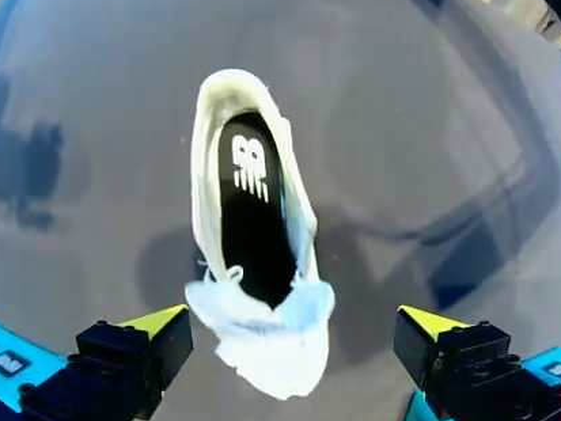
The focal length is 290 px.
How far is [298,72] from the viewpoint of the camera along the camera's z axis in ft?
0.966

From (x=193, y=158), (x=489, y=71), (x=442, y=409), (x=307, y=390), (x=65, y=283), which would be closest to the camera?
(x=442, y=409)

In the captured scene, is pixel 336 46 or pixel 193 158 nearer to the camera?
pixel 193 158

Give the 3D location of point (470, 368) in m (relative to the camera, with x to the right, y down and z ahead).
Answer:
(0.053, 0.046, 0.059)

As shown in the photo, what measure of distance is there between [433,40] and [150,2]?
401 mm

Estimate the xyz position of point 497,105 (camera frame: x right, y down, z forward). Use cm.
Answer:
(31.7, -15.3, 31.0)

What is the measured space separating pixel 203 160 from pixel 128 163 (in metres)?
0.131

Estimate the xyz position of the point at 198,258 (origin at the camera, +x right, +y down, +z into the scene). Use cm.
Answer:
(-8.3, 4.9, 28.1)

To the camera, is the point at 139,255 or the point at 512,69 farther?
the point at 512,69

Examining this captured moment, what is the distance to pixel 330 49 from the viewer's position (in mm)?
298

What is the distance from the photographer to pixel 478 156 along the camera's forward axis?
11.96 inches

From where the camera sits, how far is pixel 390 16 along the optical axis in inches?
12.03

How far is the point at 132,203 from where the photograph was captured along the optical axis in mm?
279

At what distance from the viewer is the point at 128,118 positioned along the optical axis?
282 millimetres

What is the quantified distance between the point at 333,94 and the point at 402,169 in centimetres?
11.3

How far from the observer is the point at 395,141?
297 mm

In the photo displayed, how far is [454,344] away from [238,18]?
372 mm

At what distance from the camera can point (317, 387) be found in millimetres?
281

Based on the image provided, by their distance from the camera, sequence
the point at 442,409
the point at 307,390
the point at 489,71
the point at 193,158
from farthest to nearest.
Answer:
the point at 489,71, the point at 307,390, the point at 193,158, the point at 442,409

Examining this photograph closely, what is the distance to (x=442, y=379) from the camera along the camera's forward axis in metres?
0.066

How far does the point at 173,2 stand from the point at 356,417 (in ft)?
1.925

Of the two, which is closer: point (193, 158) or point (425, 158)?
point (193, 158)

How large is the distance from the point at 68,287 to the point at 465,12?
703 millimetres
